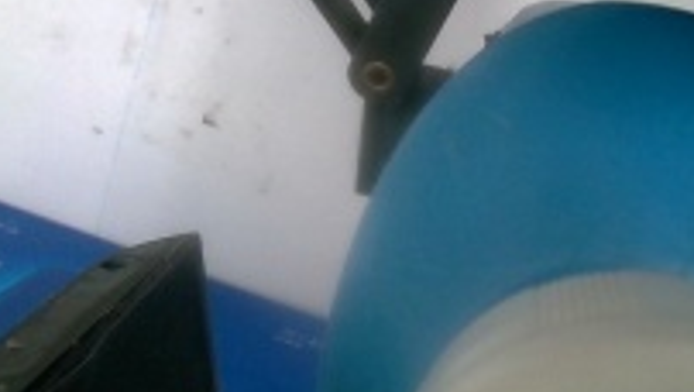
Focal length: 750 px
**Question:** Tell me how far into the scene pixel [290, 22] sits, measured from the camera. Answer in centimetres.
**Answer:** About 36.2 centimetres.

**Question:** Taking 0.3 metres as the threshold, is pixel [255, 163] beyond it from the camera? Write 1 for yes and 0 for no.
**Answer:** 1

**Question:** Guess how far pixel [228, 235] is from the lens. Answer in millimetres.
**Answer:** About 395 millimetres.

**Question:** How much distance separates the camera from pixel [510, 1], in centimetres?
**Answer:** About 33.8 centimetres.

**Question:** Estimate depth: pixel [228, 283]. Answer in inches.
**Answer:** About 15.8 inches.

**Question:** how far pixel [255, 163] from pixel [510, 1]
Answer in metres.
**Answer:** About 0.146 metres.

